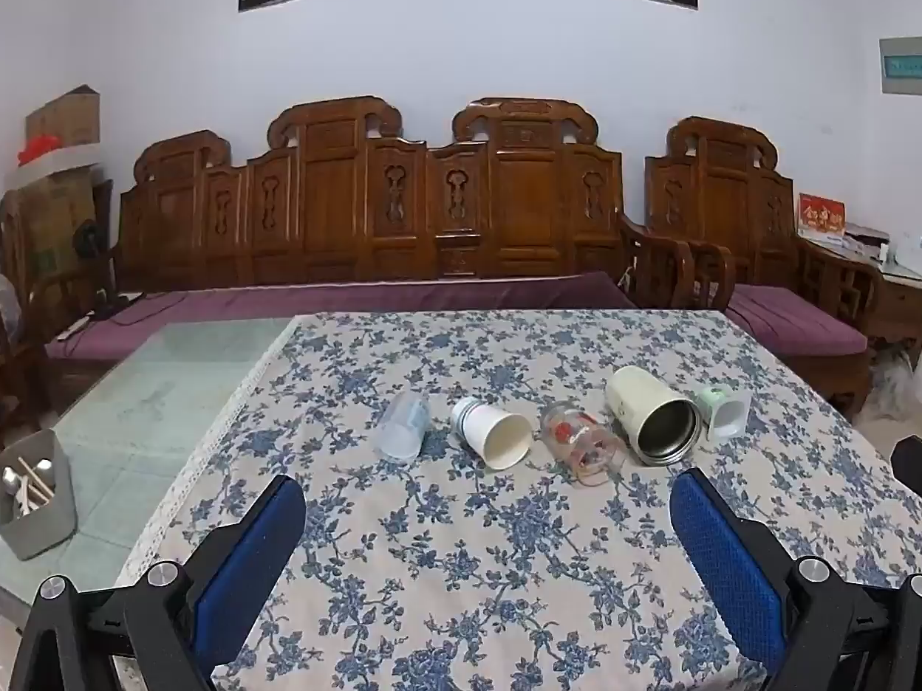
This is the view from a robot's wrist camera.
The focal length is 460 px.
For a 3 centimetres opening, is the white paper cup located at (499, 438) narrow enough?
no

Estimate the physical length of the white paper cup located at (499, 438) from the picture.
10.1 centimetres

Tell me the distance from the camera to the white paper cup located at (499, 438).
51.0 centimetres

